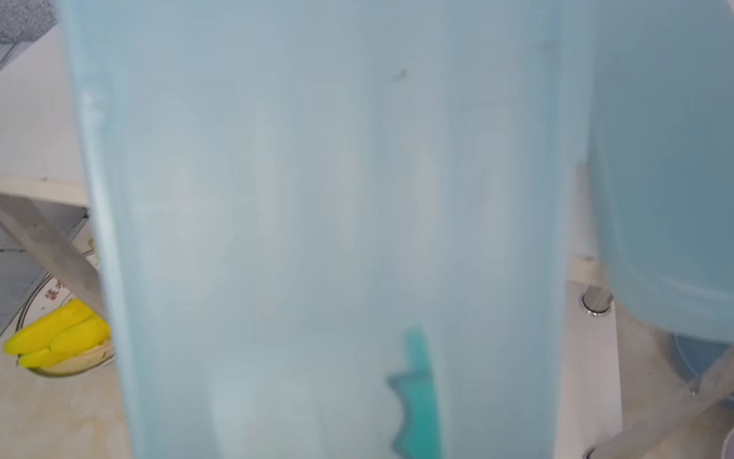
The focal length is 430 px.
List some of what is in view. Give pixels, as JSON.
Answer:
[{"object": "darker teal serrated strip", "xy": [415, 414]}]

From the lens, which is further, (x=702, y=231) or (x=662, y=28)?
(x=662, y=28)

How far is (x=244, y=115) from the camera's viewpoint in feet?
0.20

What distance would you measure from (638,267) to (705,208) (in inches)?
1.34

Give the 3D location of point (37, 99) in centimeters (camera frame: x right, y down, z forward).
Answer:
(-21.6, -7.9, 27.9)

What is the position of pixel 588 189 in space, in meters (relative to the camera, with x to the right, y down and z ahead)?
(0.093, -0.015, 0.188)

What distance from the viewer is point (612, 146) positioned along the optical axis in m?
0.18

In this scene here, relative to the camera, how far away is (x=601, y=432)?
0.39m

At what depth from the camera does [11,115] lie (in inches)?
10.66

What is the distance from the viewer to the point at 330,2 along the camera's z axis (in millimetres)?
60

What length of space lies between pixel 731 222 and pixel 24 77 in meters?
0.40

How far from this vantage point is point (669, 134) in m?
0.18

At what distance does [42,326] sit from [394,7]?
0.61m

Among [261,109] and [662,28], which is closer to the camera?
[261,109]

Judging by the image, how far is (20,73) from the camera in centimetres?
30.2

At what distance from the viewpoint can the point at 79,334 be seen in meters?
0.52

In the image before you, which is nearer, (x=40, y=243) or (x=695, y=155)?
(x=695, y=155)

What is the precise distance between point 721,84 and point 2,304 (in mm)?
849
